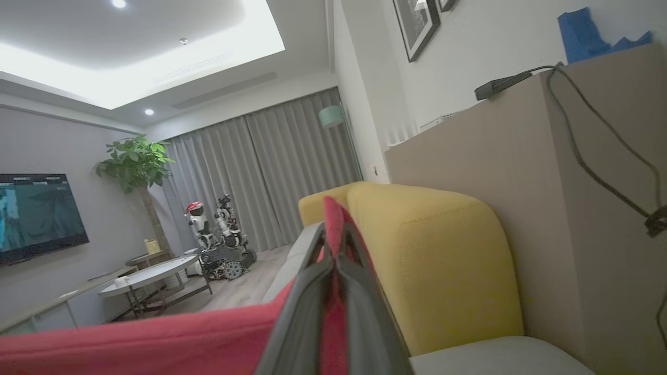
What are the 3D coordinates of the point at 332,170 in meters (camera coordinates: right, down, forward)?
(-0.029, -0.582, 3.897)

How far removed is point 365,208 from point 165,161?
3340 mm

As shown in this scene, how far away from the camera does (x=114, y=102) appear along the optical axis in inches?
115.09

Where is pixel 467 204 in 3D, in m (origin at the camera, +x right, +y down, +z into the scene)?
(0.343, -0.010, 0.663)

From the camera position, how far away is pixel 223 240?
313.6cm

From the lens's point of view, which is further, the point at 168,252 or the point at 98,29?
the point at 168,252

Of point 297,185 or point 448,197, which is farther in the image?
point 297,185

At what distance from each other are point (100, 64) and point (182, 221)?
2222 millimetres

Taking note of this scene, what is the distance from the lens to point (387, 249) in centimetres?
71.7

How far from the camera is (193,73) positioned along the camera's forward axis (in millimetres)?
2921

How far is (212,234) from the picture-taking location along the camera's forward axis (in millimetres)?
3730

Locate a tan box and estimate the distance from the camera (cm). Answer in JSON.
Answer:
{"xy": [521, 183], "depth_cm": 57.0}

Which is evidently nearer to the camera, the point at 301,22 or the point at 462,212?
the point at 462,212

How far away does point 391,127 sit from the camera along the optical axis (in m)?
1.93

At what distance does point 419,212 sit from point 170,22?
114.57 inches

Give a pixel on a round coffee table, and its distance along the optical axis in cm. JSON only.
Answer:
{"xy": [151, 276], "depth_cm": 206.4}

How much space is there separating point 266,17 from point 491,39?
2.42 m

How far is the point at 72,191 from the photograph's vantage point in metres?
2.52

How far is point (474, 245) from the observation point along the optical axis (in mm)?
636

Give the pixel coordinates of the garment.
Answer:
(157,344)
